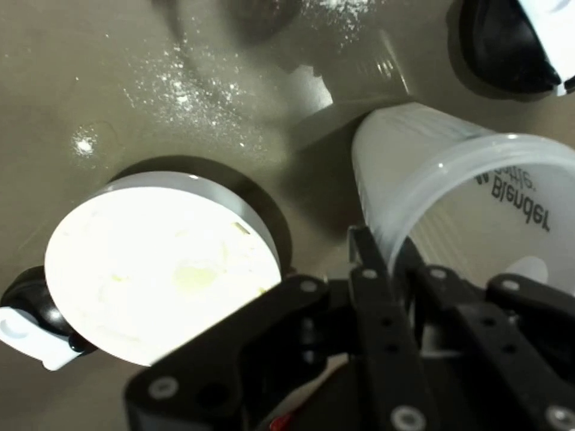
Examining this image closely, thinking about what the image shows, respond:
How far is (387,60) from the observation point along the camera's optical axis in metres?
0.304

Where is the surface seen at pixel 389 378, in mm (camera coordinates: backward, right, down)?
(-78, 18, 29)

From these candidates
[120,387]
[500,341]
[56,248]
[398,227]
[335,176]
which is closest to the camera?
[500,341]

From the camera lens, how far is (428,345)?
12.5 cm

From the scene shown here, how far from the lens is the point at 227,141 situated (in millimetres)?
335

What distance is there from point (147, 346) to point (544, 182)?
301 mm

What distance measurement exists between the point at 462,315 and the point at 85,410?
20.28 inches

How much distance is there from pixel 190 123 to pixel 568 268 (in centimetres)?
25.8

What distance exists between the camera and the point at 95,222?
29.5cm

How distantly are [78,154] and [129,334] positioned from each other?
0.144 meters

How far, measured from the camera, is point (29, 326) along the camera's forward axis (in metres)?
0.364

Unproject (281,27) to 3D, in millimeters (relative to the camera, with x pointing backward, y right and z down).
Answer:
(-295, -4, -126)

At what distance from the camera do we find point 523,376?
0.256 ft

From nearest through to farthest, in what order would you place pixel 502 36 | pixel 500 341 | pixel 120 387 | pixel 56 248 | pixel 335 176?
pixel 500 341, pixel 502 36, pixel 56 248, pixel 335 176, pixel 120 387

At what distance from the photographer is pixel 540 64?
271 mm

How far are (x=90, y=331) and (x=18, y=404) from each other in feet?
0.792

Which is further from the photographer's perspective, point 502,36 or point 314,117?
point 314,117

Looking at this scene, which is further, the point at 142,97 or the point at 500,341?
the point at 142,97

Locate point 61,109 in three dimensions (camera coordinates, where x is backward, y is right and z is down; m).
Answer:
(-0.324, -0.163, -0.077)

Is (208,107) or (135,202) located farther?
(208,107)

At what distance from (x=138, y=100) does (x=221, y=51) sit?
0.234 feet

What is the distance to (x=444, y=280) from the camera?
0.408 ft

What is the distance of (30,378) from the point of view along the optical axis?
18.46 inches
